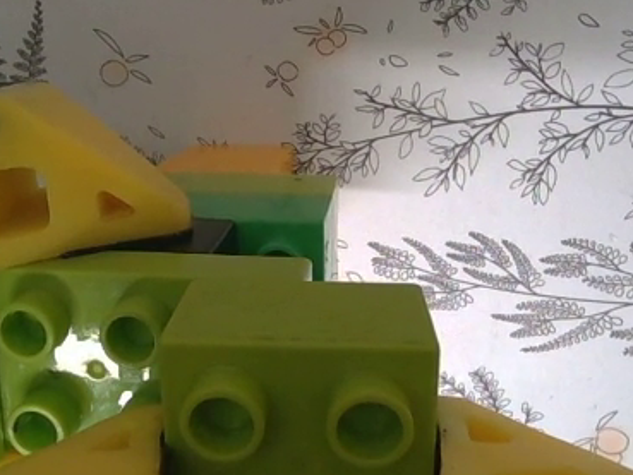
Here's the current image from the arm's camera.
camera depth of the point at column 405, row 304 (cm):
8.5
depth of the point at column 455, row 119 (cm):
18.6
farthest of the point at column 105, row 357 and the point at column 225, row 422:
point at column 105, row 357
